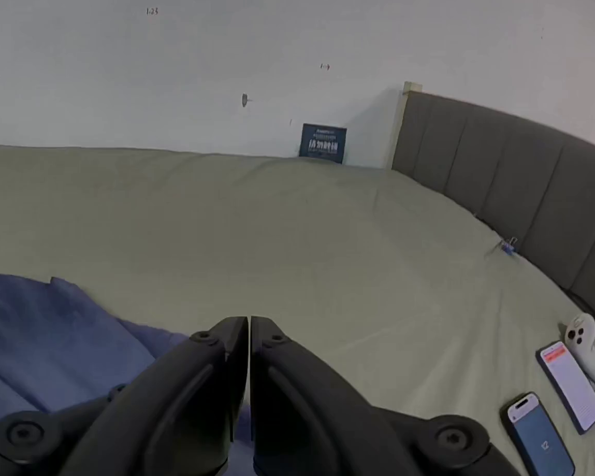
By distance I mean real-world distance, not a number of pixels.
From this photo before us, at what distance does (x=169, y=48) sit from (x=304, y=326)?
0.89m

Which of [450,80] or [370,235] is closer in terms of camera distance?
[370,235]

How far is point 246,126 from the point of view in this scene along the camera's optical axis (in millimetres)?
943

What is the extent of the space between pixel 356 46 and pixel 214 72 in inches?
20.41

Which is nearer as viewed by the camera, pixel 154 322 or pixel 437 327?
pixel 154 322

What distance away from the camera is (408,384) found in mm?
293

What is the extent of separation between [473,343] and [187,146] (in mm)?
956

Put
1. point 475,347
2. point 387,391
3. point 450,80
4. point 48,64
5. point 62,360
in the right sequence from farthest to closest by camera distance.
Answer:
point 450,80
point 48,64
point 475,347
point 387,391
point 62,360

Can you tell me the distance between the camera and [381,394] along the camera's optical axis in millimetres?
280

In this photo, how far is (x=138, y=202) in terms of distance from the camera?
513mm

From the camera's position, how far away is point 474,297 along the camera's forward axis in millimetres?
425

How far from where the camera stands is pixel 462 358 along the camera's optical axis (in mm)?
326

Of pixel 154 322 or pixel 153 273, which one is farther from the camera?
pixel 153 273

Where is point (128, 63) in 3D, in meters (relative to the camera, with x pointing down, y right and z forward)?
(-0.548, -0.529, 0.712)

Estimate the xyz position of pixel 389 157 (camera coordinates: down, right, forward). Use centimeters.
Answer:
(-30.7, 37.4, 111.9)

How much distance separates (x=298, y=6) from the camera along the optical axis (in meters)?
0.77

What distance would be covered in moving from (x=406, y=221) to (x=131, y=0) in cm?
102.1

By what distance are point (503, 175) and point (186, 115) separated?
0.95 m

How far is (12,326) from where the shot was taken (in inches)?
7.95

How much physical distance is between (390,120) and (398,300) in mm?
896

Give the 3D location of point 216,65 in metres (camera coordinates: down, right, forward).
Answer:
(-0.554, -0.250, 0.805)

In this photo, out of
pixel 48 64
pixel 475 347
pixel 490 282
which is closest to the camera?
pixel 475 347

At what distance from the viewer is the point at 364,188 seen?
786 mm
